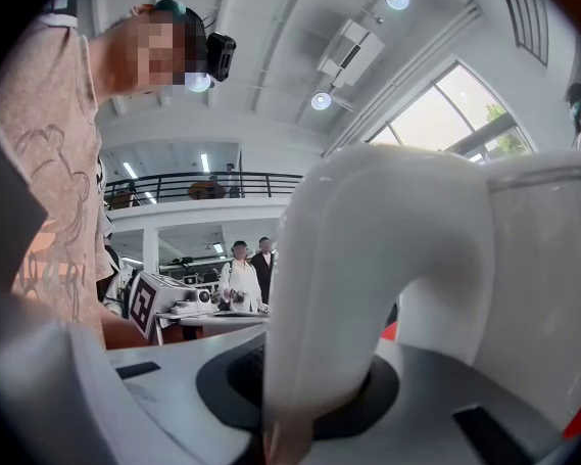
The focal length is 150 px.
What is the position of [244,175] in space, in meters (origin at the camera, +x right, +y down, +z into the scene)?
(-0.947, -1.170, 3.045)

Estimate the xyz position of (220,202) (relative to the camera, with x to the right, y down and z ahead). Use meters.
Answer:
(-1.230, -0.521, 2.588)

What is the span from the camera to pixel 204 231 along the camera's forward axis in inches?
118.86

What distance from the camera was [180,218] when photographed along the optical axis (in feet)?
7.714

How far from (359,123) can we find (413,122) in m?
1.129

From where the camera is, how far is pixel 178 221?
2330mm

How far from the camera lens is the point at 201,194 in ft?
9.211

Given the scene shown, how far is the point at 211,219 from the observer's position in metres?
2.528

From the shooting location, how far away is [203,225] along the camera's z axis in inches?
103.22

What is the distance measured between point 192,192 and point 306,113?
316.1 cm

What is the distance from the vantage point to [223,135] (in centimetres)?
305.4

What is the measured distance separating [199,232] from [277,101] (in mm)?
3373

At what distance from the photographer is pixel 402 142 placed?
238.8 centimetres

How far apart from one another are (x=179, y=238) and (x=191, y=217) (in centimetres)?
102.0

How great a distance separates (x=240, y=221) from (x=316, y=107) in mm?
2675

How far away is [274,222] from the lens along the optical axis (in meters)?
3.062

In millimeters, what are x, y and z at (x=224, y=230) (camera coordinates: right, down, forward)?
(-1333, -48, 3007)

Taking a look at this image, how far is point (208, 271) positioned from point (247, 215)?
1.182 metres
